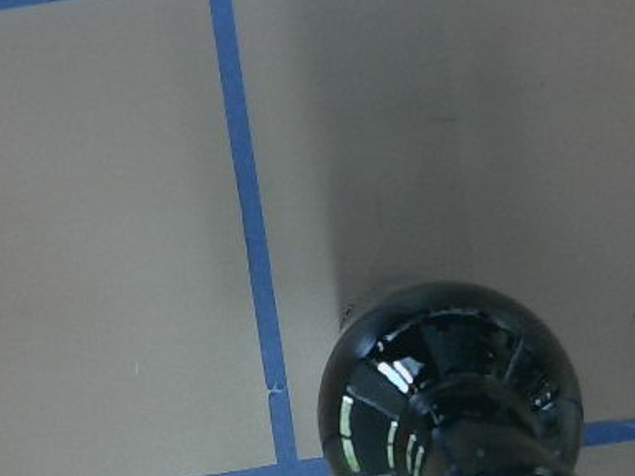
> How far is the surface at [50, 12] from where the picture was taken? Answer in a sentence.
From where the picture was taken, the surface at [50, 12] is about 363 millimetres away.
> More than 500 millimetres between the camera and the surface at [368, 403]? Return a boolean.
False
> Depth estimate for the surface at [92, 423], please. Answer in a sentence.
Measured from the camera, the surface at [92, 423] is 363 millimetres away.
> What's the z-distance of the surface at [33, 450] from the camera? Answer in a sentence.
The camera is separated from the surface at [33, 450] by 363 millimetres.
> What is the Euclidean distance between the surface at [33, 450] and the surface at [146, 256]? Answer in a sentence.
The segment joining the surface at [33, 450] and the surface at [146, 256] has a length of 106 millimetres.
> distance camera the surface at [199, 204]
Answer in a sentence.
From the lens, the surface at [199, 204] is about 361 millimetres away.
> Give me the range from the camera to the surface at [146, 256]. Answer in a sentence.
From the look of it, the surface at [146, 256] is 362 millimetres from the camera.
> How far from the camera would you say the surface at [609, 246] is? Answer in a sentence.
From the look of it, the surface at [609, 246] is 353 millimetres from the camera.
